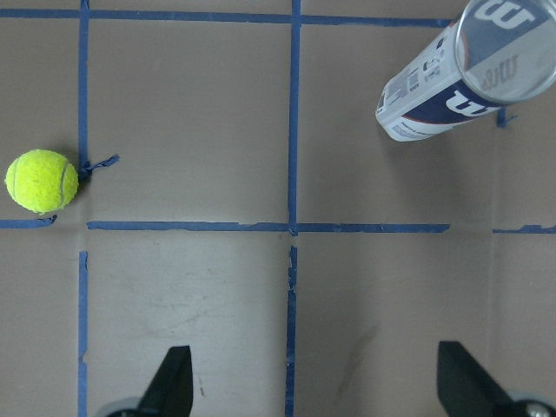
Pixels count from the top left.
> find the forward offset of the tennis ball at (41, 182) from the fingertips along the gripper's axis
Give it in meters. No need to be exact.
0.25 m
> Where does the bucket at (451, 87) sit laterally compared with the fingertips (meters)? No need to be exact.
0.11 m to the right
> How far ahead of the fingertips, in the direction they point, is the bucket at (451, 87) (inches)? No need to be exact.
6 in
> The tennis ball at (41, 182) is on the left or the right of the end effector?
Left
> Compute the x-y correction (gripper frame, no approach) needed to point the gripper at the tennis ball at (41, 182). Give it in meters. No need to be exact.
0.25 m to the left, then 0.06 m up
